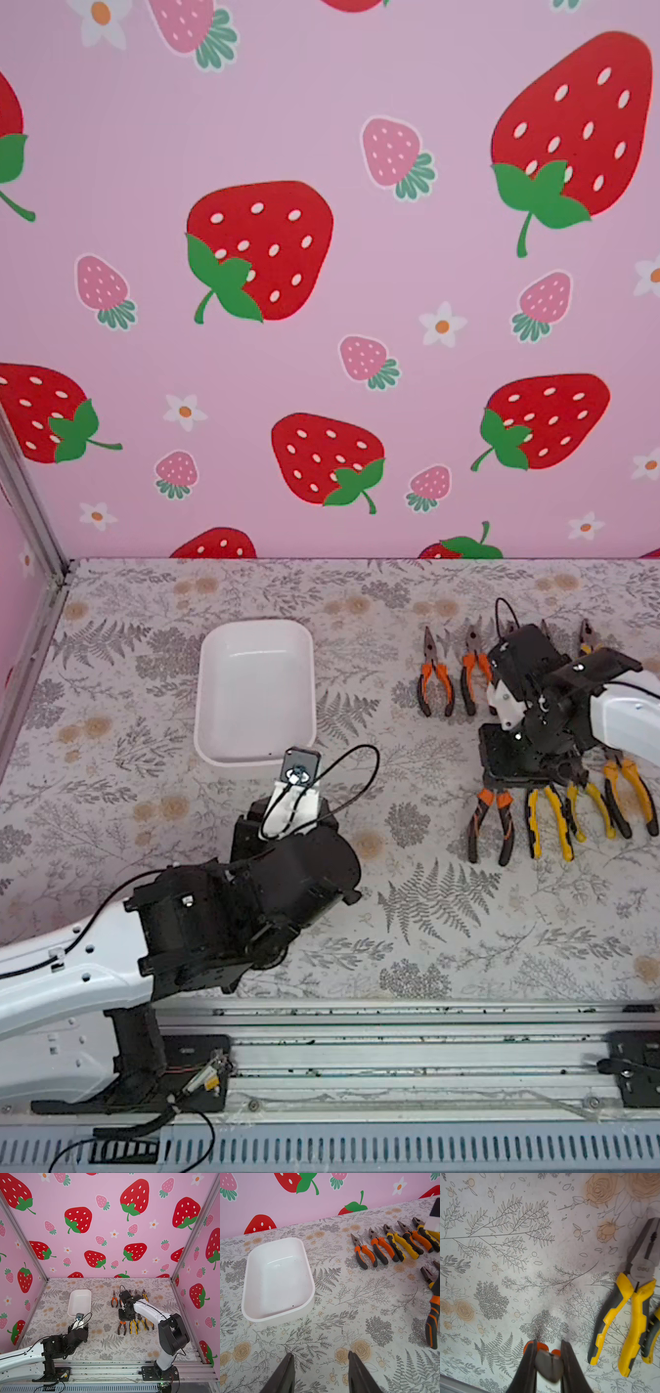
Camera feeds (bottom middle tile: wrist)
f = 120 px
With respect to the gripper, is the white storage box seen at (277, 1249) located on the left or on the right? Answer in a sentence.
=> Compared with the jaws, the white storage box seen at (277, 1249) is off to the left.
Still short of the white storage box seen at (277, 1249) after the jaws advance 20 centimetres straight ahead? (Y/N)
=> Y.
